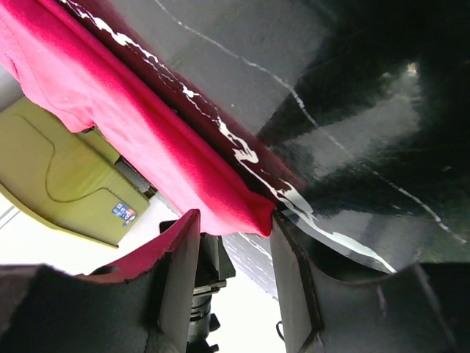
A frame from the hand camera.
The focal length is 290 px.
Q1. If the gripper moves 0.081 meters in the direction it points, is it still short of the pink cloth seen at (66, 71), or not? Write 1 for yes and 0 for no.
A1. 0

Q2. The pink cloth seen at (66, 71): left or right of the hand?
A2. From what I can see, left.

